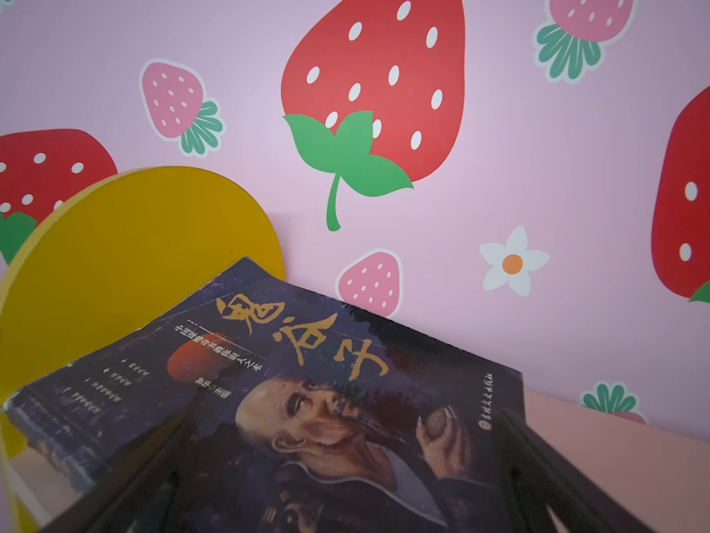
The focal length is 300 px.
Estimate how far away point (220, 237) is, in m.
0.227
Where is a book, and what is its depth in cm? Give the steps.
Position in the image: (344, 409)
Endpoints: (17, 391), (523, 399)
Size in the image = sqrt((523 - 17)**2 + (399 - 391)**2) = 506 px
Real size ~ 25.4 cm
Depth = focal length * real size / size in the image = 300 * 25.4 / 506 = 15.1 cm
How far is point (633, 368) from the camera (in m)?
0.296
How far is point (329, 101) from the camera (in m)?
0.284
